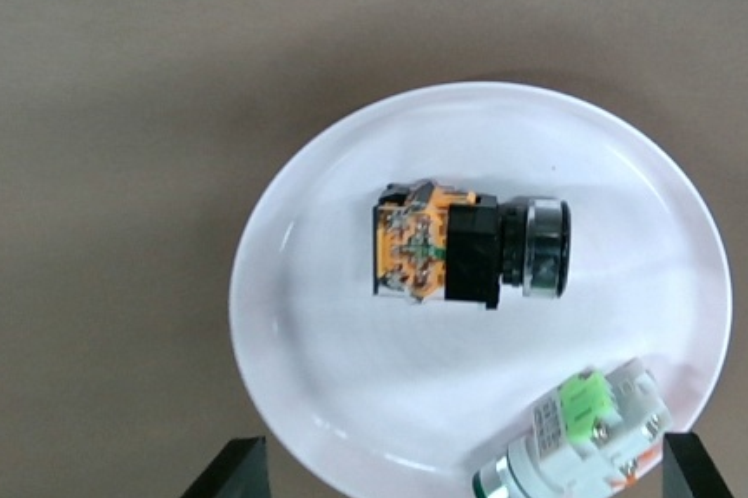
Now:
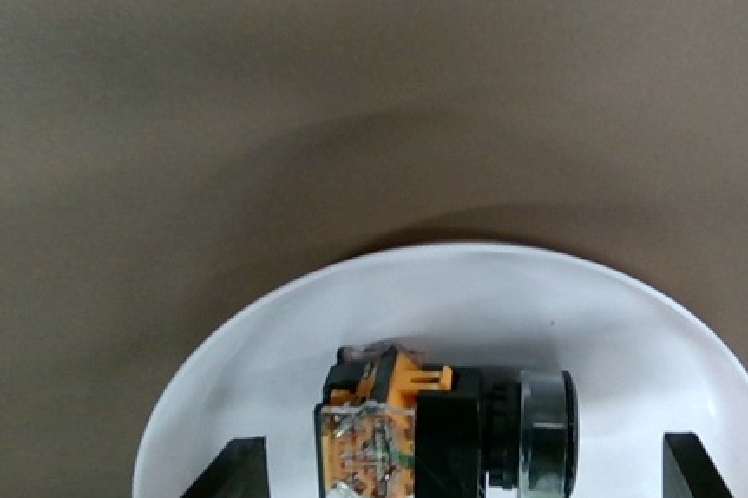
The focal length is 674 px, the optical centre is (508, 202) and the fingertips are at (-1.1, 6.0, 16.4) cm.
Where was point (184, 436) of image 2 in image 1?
[269, 256]
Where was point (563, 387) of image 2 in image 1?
[560, 211]
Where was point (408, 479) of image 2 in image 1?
[441, 270]
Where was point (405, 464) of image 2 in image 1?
[438, 256]
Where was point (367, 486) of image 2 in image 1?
[409, 275]
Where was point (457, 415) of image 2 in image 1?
[479, 219]
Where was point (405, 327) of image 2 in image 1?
[440, 163]
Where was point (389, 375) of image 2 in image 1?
[429, 196]
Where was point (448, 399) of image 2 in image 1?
[473, 207]
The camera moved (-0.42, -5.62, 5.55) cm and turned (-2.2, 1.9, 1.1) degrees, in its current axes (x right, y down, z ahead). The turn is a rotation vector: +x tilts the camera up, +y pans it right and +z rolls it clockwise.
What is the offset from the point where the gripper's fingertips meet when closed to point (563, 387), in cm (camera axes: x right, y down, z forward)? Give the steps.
In image 1: (560, 211)
Lens distortion: small
With the camera's turn undone = (560, 211) rotated by (2.2, -1.9, -1.1) degrees = (537, 184)
Parallax in y = 184 - 387 = -203 px
Pixels from centre = 184 - 202 = -18 px
Depth = (focal length * move down - pixels from centre * move ahead) / parallax = (674 * (-5.62) - (-18) * 5.55) / (-203) = (-3787.88 - (-99.9)) / (-203) = -3687.98 / (-203) = 18.2 cm
Right of the camera = (x - centre x) * depth / focal length = (563 - 508) * 18.2 / 674 = 1.5 cm
Down from the camera = (y - centre y) * depth / focal length = (387 - 202) * 18.2 / 674 = 5.0 cm
From the fingertips = (right, down, depth) - fingertips = (1.5, 5.0, 18.2) - (-1.1, 6.0, 16.4) = (2.6, -1.0, 1.8) cm
Between the fingers? no
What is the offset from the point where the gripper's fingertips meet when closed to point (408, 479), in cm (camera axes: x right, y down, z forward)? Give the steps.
In image 1: (441, 270)
Lens distortion: small
With the camera's turn undone = (441, 270) rotated by (2.2, -1.9, -1.1) degrees = (420, 246)
Parallax in y = 246 - 479 = -233 px
Pixels from centre = 246 - 202 = 44 px
Depth = (focal length * move down - pixels from centre * move ahead) / parallax = (674 * (-5.62) - 44 * 5.55) / (-233) = (-3787.88 - 244.2) / (-233) = -4032.08 / (-233) = 17.3 cm
Right of the camera = (x - centre x) * depth / focal length = (408 - 508) * 17.3 / 674 = -2.6 cm
Down from the camera = (y - centre y) * depth / focal length = (479 - 202) * 17.3 / 674 = 7.1 cm
From the fingertips = (right, down, depth) - fingertips = (-2.6, 7.1, 17.3) - (-1.1, 6.0, 16.4) = (-1.5, 1.1, 0.9) cm
Between the fingers? maybe
